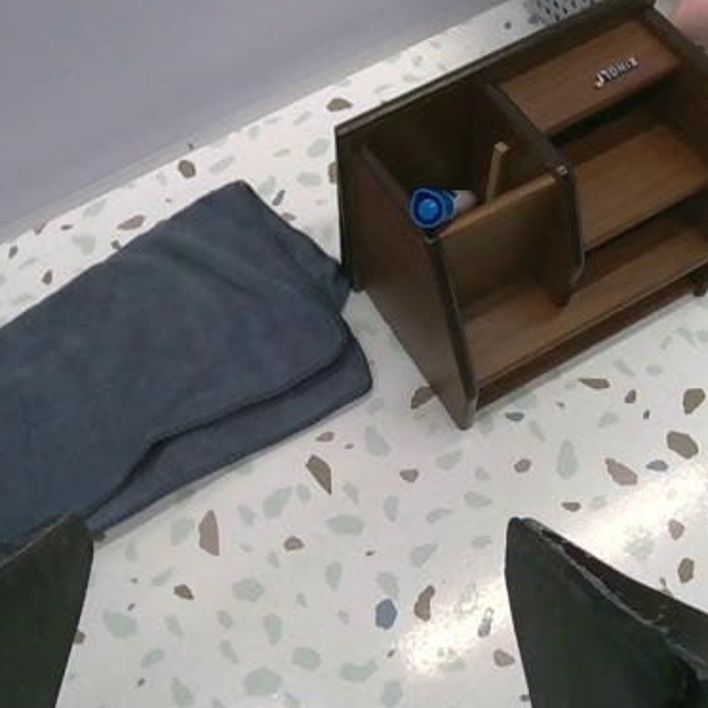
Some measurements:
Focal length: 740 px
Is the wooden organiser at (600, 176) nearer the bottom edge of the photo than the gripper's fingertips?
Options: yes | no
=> no
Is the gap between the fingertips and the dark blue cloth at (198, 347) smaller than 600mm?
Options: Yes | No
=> Yes
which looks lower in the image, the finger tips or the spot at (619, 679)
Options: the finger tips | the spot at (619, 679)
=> the spot at (619, 679)
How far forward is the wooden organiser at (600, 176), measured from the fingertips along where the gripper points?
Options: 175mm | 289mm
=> 289mm
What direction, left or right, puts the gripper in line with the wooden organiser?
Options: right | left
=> right
